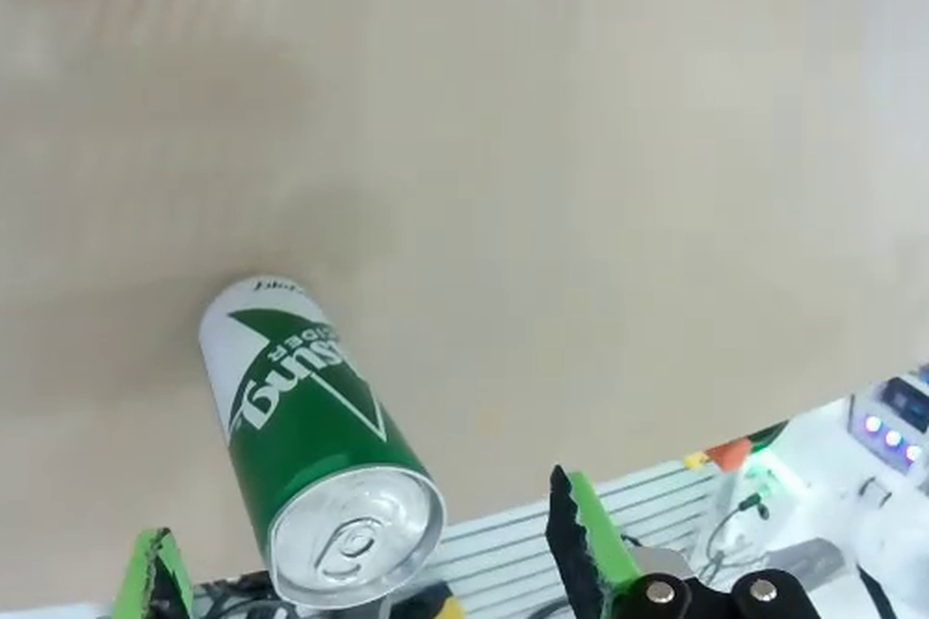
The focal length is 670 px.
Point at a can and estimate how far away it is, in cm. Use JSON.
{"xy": [342, 502], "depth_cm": 16.4}
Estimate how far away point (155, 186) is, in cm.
24.4
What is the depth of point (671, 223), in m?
0.345
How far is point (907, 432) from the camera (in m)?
2.174
